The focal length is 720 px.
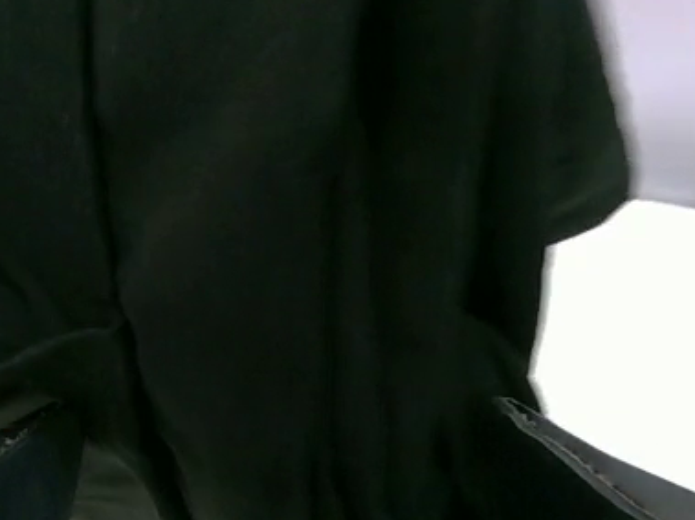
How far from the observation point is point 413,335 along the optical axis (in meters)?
0.118

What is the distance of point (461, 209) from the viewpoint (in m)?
0.113

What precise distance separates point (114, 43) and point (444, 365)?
7.2cm

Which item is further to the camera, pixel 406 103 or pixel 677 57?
pixel 677 57

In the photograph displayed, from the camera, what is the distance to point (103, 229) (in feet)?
0.369

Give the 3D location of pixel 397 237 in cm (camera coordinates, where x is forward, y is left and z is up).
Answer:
(11.4, -0.7, 0.3)

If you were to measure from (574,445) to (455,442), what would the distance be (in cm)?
2.2

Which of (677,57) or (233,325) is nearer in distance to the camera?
(233,325)

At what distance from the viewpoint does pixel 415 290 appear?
0.116 meters

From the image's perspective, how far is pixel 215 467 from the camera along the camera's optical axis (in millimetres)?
118

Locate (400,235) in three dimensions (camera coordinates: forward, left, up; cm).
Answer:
(11.4, -0.8, 0.4)

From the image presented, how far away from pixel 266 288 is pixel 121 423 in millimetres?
42

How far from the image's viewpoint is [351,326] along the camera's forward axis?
114 mm

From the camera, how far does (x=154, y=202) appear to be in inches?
4.28

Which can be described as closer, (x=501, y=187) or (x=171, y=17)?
(x=171, y=17)

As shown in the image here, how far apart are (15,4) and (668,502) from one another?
112 mm

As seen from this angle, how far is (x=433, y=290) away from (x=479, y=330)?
17mm

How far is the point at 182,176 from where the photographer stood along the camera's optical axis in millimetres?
106

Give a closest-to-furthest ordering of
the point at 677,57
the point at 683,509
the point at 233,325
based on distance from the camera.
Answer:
the point at 683,509 → the point at 233,325 → the point at 677,57

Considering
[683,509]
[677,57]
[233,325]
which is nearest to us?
[683,509]

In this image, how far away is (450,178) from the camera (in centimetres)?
11.1

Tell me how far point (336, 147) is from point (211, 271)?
0.085ft

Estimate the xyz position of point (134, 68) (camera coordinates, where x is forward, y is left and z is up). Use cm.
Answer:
(10.3, 3.1, 2.7)
